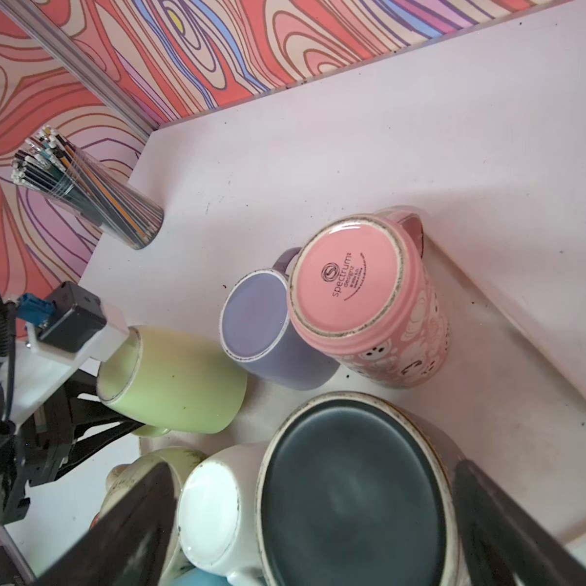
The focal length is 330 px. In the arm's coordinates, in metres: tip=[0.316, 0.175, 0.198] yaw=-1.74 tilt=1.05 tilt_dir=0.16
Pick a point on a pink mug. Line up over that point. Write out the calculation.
Pink mug: at (367, 314)
Going straight down, the gripper lands at: (381, 480)
Gap right in the image ≈ 0.004 m
Gap up in the image ≈ 0.074 m
Image right, in the arm's axes = (cos(yaw), sin(yaw)) = (cos(-1.74), sin(-1.74)) = (-0.168, -0.986)
Image up, in the arm's axes = (-sin(yaw), cos(yaw)) = (0.986, -0.168)
Move = gap right × image right + gap up × image up = 0.004 × (-0.168, -0.986) + 0.074 × (0.986, -0.168) = (0.072, -0.016) m
Target = tip + move = (0.316, 0.175) + (0.072, -0.016) = (0.388, 0.159) m
Distance to move = √(0.072² + (-0.016)²) = 0.074 m
Lined up before the move (within 0.02 m)? 0.074 ≥ 0.02, so no
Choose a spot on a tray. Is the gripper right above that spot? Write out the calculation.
Tray: at (520, 420)
Going straight down, the gripper lands at: (381, 480)
Gap right in the image ≈ 0.067 m
Gap up in the image ≈ 0.033 m
Image right, in the arm's axes = (cos(yaw), sin(yaw)) = (cos(-1.74), sin(-1.74)) = (-0.168, -0.986)
Image up, in the arm's axes = (-sin(yaw), cos(yaw)) = (0.986, -0.168)
Move = gap right × image right + gap up × image up = 0.067 × (-0.168, -0.986) + 0.033 × (0.986, -0.168) = (0.021, -0.072) m
Target = tip + move = (0.316, 0.175) + (0.021, -0.072) = (0.337, 0.103) m
Distance to move = √(0.021² + (-0.072)²) = 0.075 m
Lined up (within 0.02 m)? 0.075 ≥ 0.02, so no
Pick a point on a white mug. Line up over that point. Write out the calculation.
White mug: at (217, 495)
Going straight down, the gripper lands at: (381, 480)
Gap right in the image ≈ -0.105 m
Gap up in the image ≈ -0.007 m
Image right, in the arm's axes = (cos(yaw), sin(yaw)) = (cos(-1.74), sin(-1.74)) = (-0.168, -0.986)
Image up, in the arm's axes = (-sin(yaw), cos(yaw)) = (0.986, -0.168)
Move = gap right × image right + gap up × image up = -0.105 × (-0.168, -0.986) + (-0.007) × (0.986, -0.168) = (0.011, 0.105) m
Target = tip + move = (0.316, 0.175) + (0.011, 0.105) = (0.327, 0.280) m
Distance to move = √(0.011² + 0.105²) = 0.106 m
Lined up before the move (within 0.02 m)? 0.106 ≥ 0.02, so no
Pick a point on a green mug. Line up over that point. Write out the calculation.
Green mug: at (172, 381)
Going straight down, the gripper lands at: (381, 480)
Gap right in the image ≈ -0.166 m
Gap up in the image ≈ 0.066 m
Image right, in the arm's axes = (cos(yaw), sin(yaw)) = (cos(-1.74), sin(-1.74)) = (-0.168, -0.986)
Image up, in the arm's axes = (-sin(yaw), cos(yaw)) = (0.986, -0.168)
Move = gap right × image right + gap up × image up = -0.166 × (-0.168, -0.986) + 0.066 × (0.986, -0.168) = (0.093, 0.153) m
Target = tip + move = (0.316, 0.175) + (0.093, 0.153) = (0.409, 0.328) m
Distance to move = √(0.093² + 0.153²) = 0.179 m
Lined up before the move (within 0.02 m)? 0.179 ≥ 0.02, so no
